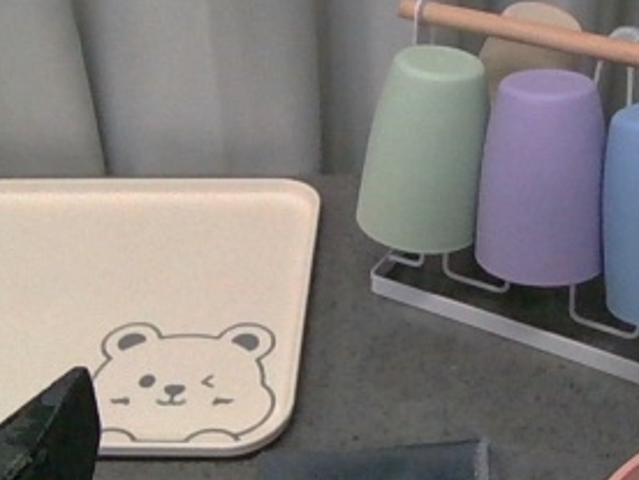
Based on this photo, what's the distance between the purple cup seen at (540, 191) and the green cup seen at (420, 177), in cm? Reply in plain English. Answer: 7.2cm or so.
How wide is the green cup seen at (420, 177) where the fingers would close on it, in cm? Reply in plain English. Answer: I'd put it at 6.7cm.
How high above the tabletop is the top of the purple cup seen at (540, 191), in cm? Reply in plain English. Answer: Its top is 16.5cm up.
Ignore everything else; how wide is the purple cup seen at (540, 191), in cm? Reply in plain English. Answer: My estimate is 6.5cm.
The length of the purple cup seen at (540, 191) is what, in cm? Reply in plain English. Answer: About 11.9cm.
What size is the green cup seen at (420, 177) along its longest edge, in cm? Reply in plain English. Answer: I make the green cup seen at (420, 177) about 12.0cm.
